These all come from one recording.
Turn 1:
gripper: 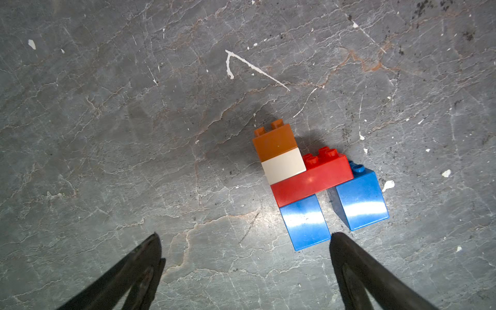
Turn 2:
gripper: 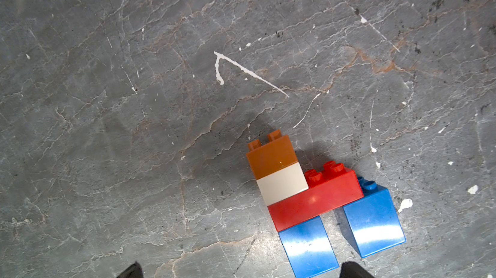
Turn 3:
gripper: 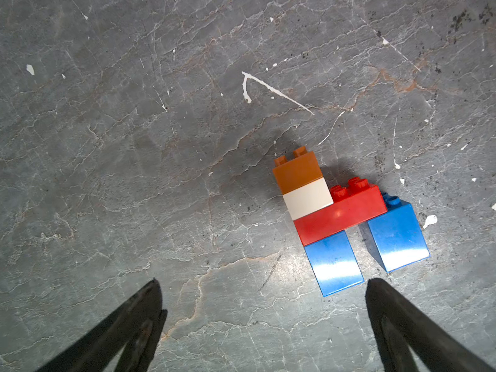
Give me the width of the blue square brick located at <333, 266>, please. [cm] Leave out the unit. 3.1
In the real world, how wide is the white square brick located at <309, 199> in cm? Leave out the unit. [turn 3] 1.9
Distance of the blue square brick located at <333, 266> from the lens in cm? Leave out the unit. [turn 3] 14.9
